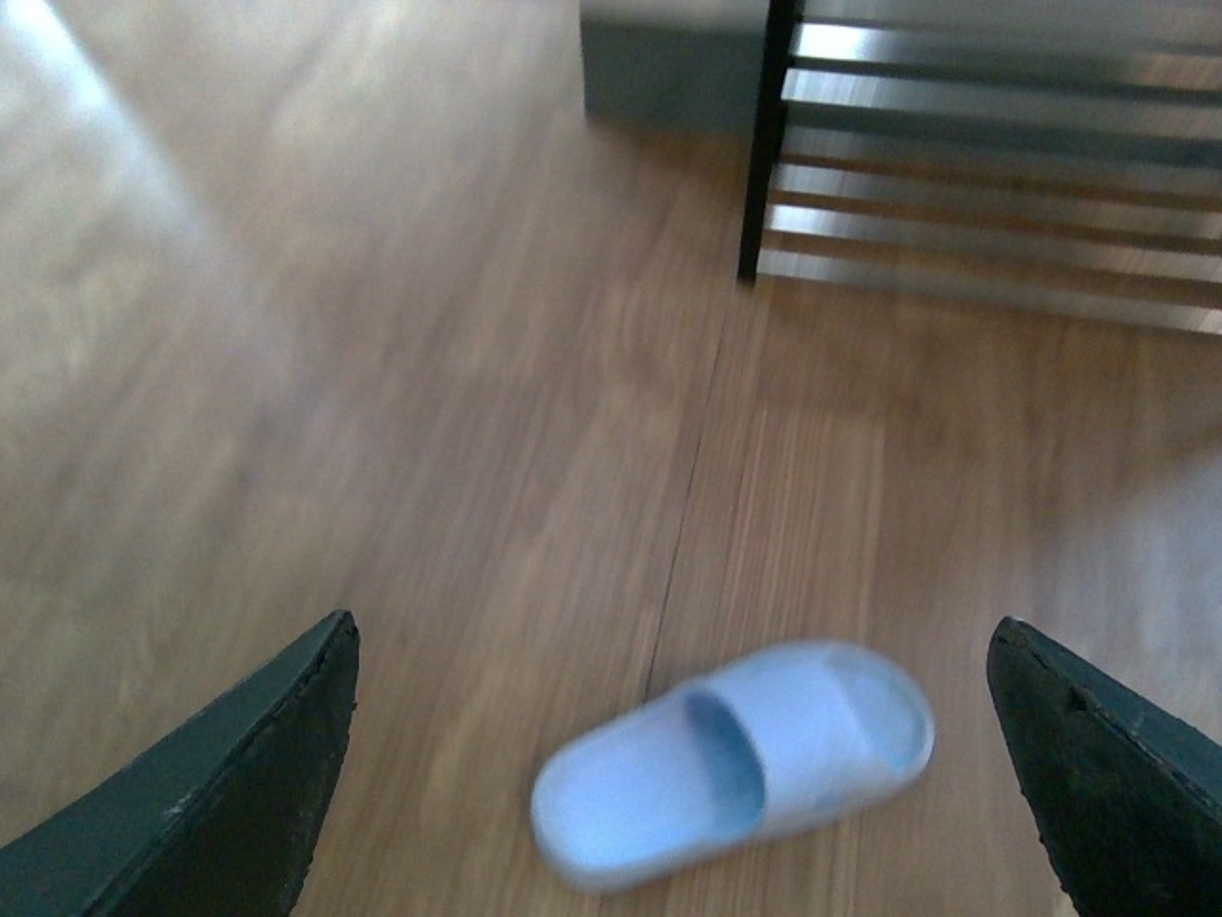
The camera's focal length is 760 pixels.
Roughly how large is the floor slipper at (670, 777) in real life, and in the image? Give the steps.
True span ≈ 24.6 cm
Edges: (533, 823), (921, 694)
Apparent span = √((921 − 533)² + (823 − 694)²) = 409 px
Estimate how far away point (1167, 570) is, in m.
0.516
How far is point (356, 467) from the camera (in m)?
0.585
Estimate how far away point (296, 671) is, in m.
0.083
